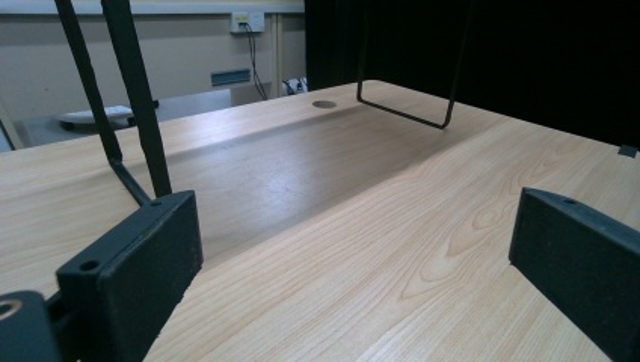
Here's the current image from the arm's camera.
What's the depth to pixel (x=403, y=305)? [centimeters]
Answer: 26.3 cm
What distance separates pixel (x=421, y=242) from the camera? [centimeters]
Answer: 33.1 cm
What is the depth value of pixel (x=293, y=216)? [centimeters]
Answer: 36.3 cm
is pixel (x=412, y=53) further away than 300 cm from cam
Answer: No
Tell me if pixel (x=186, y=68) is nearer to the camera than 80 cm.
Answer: No
